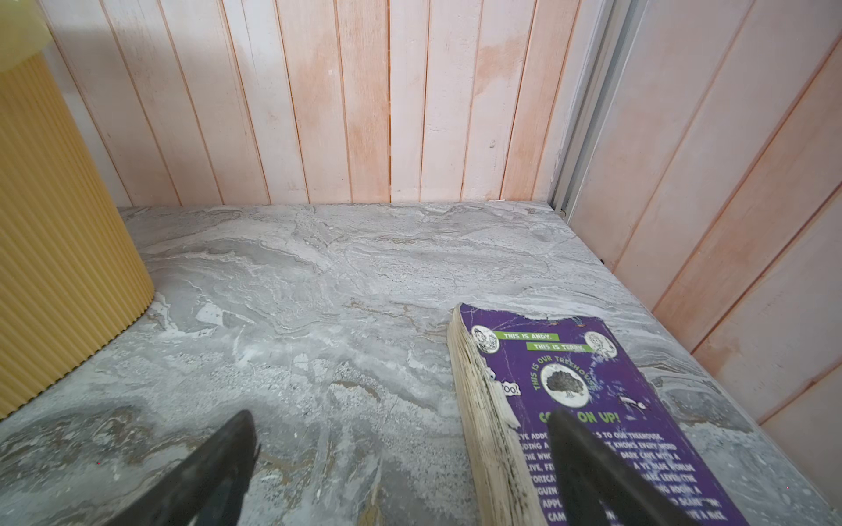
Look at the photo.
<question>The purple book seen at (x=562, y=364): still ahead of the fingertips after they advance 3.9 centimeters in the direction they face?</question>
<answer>yes</answer>
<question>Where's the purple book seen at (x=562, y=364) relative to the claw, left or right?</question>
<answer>right</answer>
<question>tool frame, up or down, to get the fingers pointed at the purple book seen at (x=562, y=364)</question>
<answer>down</answer>
